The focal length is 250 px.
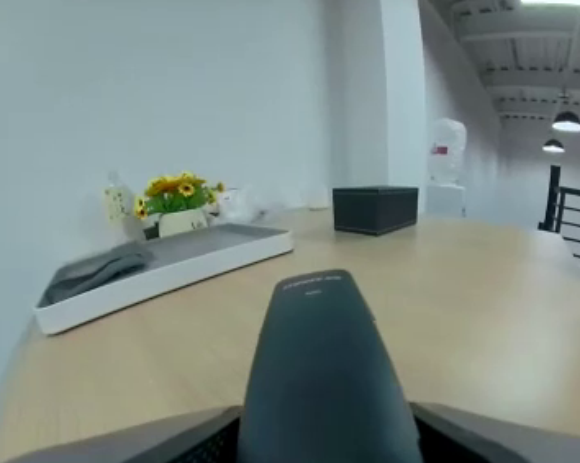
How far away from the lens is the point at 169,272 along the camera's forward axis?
315 mm

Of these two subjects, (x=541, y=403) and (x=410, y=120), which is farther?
(x=410, y=120)

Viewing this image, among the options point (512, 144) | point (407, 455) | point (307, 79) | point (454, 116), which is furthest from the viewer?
point (512, 144)

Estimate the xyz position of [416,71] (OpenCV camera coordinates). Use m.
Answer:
(0.681, -0.963, 1.256)

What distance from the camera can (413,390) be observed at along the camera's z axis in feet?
0.382

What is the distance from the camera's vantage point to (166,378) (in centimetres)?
15.3

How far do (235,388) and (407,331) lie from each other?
0.142 metres

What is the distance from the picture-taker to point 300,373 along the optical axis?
88mm

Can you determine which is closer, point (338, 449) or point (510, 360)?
point (338, 449)

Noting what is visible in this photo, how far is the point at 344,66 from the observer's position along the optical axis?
4.008 feet

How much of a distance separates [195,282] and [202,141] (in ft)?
2.314

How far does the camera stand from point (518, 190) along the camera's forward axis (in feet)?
12.945

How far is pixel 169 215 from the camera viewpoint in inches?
22.82

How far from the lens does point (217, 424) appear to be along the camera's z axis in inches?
3.01

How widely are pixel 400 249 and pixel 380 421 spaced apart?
373 millimetres

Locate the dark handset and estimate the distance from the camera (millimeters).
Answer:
[326,385], 82 millimeters

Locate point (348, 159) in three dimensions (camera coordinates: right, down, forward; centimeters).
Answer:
(29.5, -38.5, 129.0)

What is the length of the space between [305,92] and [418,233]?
935mm
